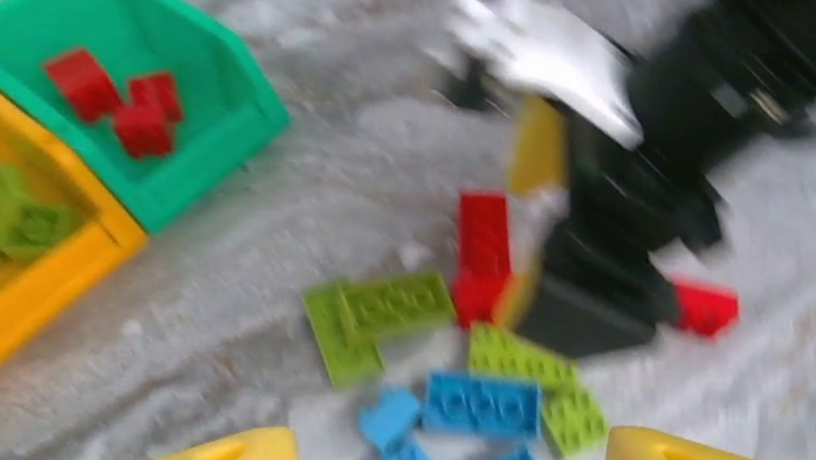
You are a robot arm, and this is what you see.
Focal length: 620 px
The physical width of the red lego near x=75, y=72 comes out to 3.1 centimetres.
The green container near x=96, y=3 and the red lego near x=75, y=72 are 5.4 centimetres apart.
